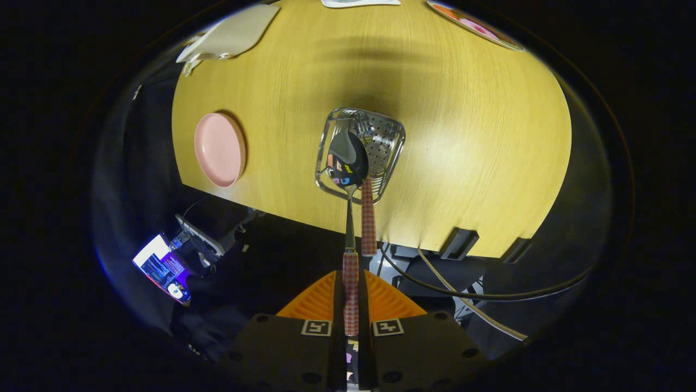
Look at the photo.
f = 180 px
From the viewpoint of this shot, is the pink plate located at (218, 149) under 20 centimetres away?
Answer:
No.
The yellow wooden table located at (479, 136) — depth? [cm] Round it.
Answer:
Around 19 centimetres.
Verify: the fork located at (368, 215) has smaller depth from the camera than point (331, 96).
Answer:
Yes.
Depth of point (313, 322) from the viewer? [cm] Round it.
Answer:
Around 6 centimetres.
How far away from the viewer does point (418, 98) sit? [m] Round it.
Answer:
That's 0.19 metres.
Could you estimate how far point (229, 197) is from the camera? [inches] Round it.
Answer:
17 inches.
